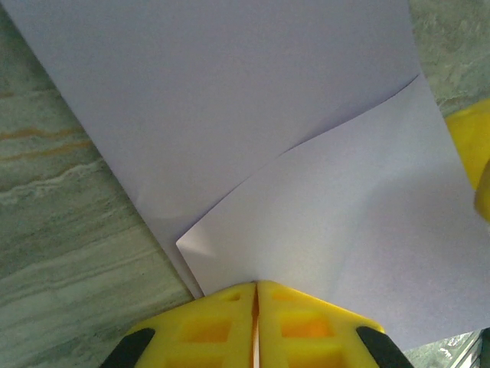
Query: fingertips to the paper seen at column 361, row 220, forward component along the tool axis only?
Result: 2.1 cm
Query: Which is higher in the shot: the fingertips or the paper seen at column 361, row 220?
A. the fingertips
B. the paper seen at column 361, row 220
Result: B.
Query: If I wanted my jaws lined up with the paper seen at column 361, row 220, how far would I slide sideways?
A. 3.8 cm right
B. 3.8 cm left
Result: A.
